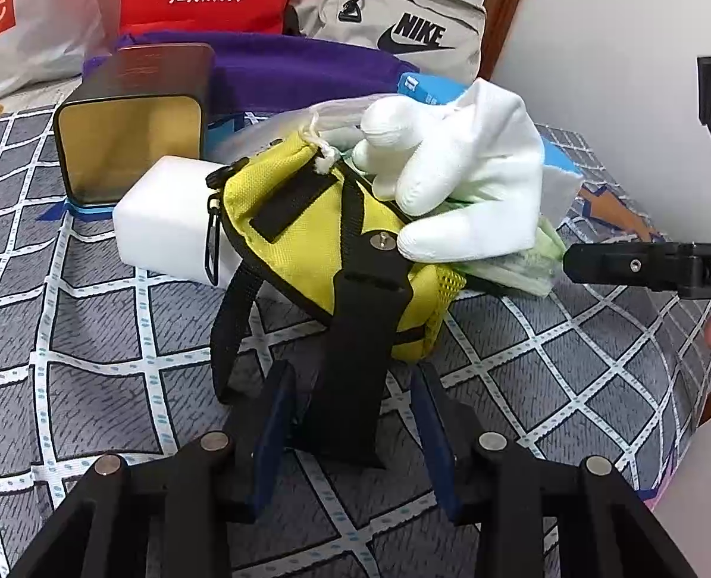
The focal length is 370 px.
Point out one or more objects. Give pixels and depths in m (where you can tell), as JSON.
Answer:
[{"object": "checked bedcover", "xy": [2, 343]}, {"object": "white foam block", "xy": [163, 224], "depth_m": 0.123}, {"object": "yellow pouch", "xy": [335, 247], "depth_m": 0.128}, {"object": "white glove", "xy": [466, 182]}, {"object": "gold tin", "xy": [133, 134], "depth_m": 0.141}, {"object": "black strap", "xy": [353, 378], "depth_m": 0.107}]

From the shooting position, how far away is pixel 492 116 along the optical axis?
11.9 centimetres

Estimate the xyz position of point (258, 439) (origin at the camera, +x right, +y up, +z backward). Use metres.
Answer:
(-0.022, -0.035, -0.077)

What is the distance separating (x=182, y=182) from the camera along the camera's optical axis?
134mm

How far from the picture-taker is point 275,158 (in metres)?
0.122

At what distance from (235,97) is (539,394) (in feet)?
0.949

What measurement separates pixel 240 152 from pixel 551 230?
18.3 centimetres

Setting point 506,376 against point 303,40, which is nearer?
point 506,376

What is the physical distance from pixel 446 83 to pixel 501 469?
303 mm

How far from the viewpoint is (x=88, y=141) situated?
0.134m

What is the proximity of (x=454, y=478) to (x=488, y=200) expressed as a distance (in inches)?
4.29

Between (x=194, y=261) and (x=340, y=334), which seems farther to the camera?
(x=194, y=261)

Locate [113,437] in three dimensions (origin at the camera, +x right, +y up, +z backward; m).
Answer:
(-0.075, -0.046, -0.088)

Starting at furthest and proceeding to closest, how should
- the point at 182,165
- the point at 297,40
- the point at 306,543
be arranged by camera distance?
1. the point at 297,40
2. the point at 182,165
3. the point at 306,543

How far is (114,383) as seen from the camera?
0.337 feet

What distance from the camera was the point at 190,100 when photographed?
0.459 ft

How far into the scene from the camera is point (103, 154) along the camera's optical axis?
143mm

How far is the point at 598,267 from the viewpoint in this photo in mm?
136
